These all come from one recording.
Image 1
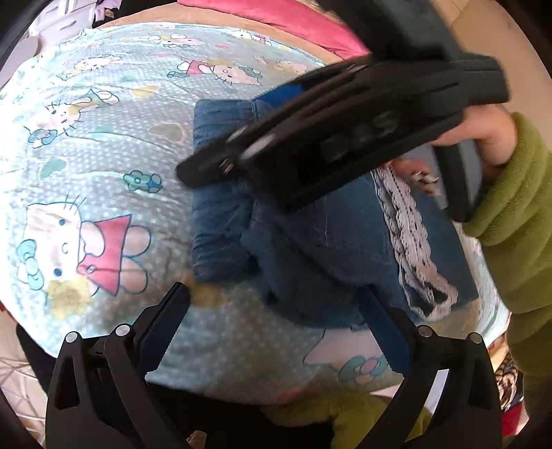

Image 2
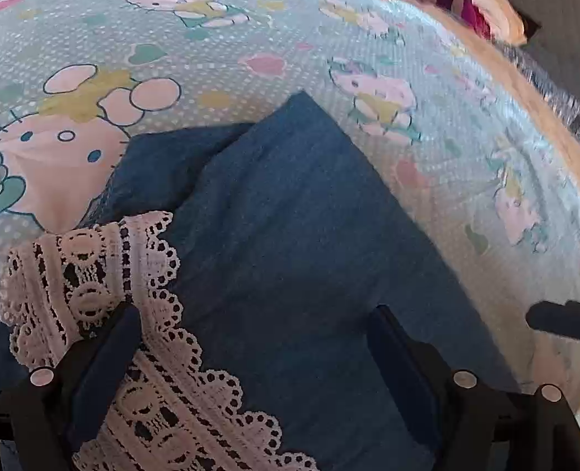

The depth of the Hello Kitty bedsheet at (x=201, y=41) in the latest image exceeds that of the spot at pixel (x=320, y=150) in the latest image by five centimetres.
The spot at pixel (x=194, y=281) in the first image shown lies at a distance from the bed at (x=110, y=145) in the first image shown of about thirteen centimetres.
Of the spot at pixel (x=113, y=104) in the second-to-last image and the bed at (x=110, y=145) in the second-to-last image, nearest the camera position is the bed at (x=110, y=145) in the second-to-last image.
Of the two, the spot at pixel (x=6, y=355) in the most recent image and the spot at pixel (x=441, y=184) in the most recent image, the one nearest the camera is the spot at pixel (x=6, y=355) in the most recent image.
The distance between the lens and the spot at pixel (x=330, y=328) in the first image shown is twelve centimetres.
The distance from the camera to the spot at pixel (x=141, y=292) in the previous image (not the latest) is nine centimetres.
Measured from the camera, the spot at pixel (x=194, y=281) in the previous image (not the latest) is eleven centimetres away.
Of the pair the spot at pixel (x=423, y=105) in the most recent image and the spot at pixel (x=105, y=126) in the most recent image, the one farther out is the spot at pixel (x=423, y=105) in the most recent image.
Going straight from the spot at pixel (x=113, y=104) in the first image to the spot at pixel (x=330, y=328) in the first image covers twenty-eight centimetres.
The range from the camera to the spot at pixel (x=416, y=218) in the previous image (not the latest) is nineteen centimetres.
